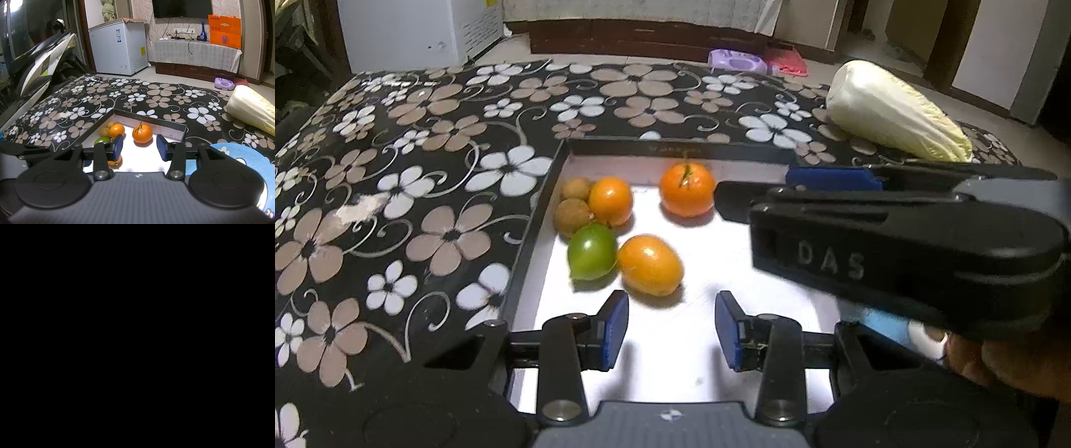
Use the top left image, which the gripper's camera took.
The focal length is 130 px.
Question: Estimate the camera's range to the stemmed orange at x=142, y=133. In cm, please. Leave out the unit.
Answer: 23.2

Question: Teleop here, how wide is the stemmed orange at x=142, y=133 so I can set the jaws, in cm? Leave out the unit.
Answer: 4.1

